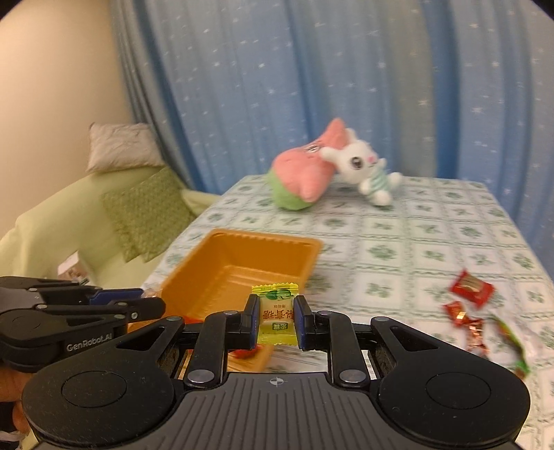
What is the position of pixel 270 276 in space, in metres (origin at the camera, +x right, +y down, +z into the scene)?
(-0.010, 0.063, 0.448)

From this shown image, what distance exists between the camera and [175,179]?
4.581 ft

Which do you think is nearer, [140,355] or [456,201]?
[140,355]

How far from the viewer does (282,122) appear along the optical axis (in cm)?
92.9

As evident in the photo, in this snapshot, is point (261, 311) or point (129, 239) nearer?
point (261, 311)

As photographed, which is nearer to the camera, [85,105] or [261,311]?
[261,311]

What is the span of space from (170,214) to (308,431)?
1335 mm

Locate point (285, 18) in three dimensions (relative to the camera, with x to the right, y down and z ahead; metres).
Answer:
(0.035, -0.796, 0.677)

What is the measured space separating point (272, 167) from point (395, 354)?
0.58 meters

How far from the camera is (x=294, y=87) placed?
83.6 cm

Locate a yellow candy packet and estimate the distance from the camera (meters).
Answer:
(277, 317), 0.129 meters

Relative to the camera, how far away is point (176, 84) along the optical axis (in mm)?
1109

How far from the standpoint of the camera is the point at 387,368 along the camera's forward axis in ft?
0.22

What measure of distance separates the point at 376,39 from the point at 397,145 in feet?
1.17

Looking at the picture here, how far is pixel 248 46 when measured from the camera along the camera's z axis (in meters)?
0.78

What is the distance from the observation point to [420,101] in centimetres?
55.3

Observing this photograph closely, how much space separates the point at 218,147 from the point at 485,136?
1162mm

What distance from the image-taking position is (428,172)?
659 millimetres

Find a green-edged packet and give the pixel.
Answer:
[512,346]
